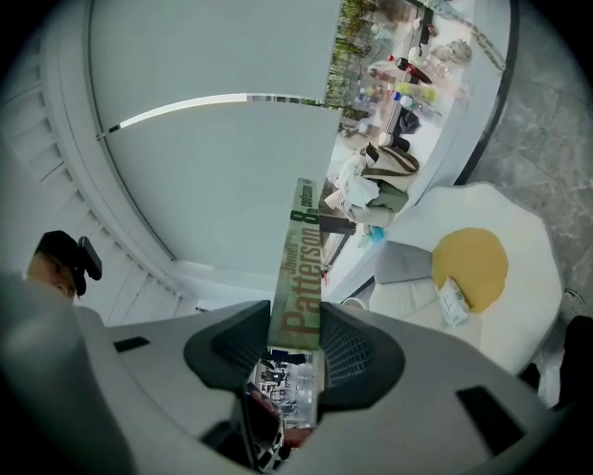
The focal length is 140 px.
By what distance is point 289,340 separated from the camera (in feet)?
0.302

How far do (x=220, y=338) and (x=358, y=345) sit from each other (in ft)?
0.227

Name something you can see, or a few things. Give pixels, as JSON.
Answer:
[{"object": "seat", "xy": [515, 310]}, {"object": "small packet", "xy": [453, 301]}, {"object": "yellow cushion", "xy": [469, 262]}]

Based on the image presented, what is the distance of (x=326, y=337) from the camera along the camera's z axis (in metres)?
0.091

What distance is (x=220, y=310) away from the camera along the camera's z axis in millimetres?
82

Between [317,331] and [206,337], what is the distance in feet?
0.246

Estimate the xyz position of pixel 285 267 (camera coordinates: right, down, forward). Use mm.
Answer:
(-9, 26, 121)

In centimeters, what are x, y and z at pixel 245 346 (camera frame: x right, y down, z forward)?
(-3.2, 6.8, 7.7)

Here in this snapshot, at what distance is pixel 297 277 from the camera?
117mm

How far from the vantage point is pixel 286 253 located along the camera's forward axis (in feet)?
0.423

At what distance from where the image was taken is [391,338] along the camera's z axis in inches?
2.10

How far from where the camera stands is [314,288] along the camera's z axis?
0.113 m

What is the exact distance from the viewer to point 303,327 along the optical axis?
0.097 m

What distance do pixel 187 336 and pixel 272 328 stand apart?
0.061m

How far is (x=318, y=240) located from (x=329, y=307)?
62 mm
